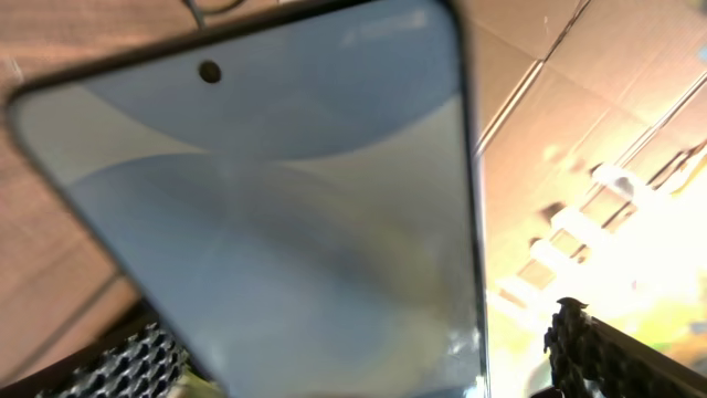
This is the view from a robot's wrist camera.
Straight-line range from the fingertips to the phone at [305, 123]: 0.057 m.
